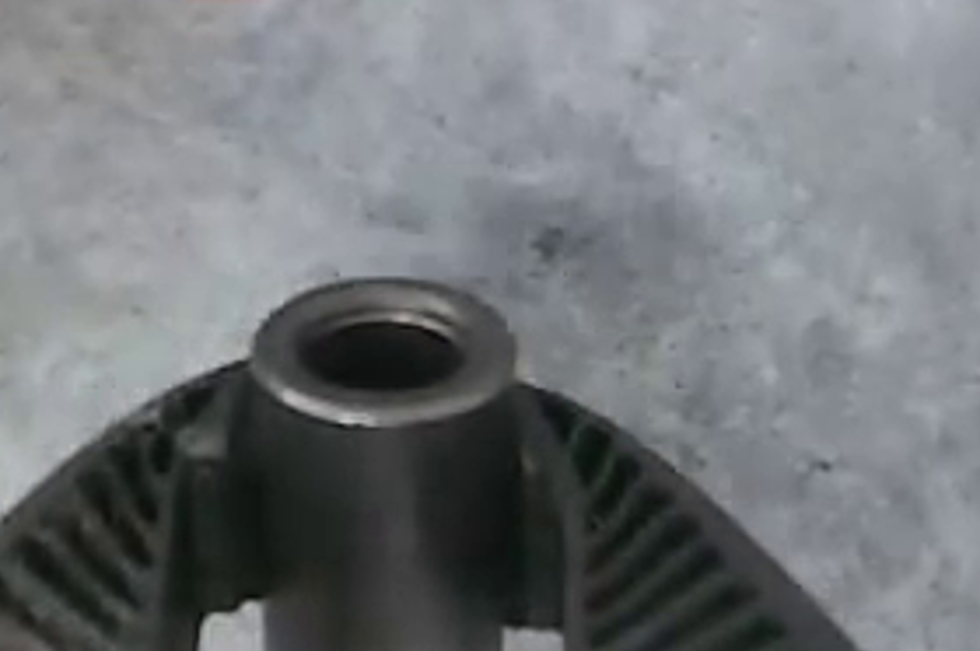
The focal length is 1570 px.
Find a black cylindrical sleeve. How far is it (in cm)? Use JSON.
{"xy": [386, 565], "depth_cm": 11.3}
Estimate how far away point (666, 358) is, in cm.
15.3
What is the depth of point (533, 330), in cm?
15.3
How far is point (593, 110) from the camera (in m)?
0.158
